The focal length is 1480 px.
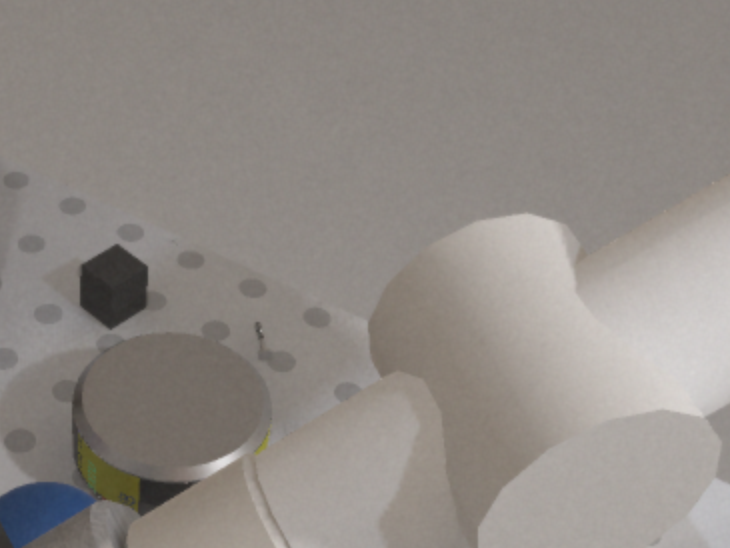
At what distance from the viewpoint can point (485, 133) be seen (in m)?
2.280

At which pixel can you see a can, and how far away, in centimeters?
(165, 417), 61.4 centimeters

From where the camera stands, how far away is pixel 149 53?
7.617 ft

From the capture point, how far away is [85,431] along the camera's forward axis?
60.5 centimetres

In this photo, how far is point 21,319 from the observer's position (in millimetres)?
692

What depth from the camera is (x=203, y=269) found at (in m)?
0.735

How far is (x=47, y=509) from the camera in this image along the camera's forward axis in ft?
1.774
